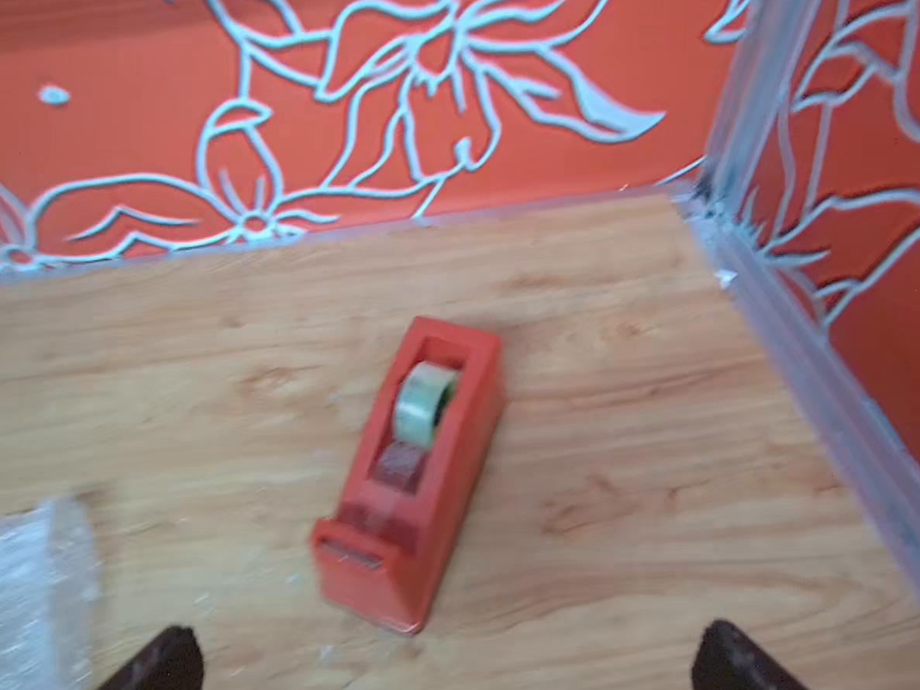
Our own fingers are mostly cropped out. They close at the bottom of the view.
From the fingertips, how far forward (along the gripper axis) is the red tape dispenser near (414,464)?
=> 15.8 centimetres
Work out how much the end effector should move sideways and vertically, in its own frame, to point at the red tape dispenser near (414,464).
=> left 2.1 centimetres, down 8.0 centimetres
